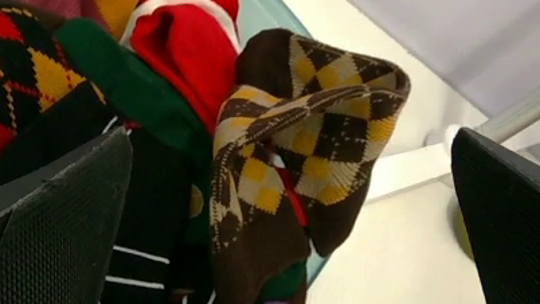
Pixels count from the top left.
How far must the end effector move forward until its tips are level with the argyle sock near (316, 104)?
The argyle sock near (316, 104) is 50 millimeters ahead.
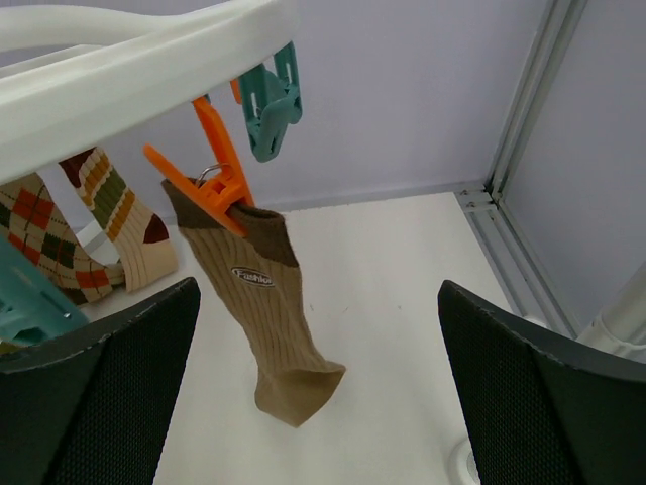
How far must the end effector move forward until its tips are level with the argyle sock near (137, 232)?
The argyle sock near (137, 232) is 237 millimeters ahead.
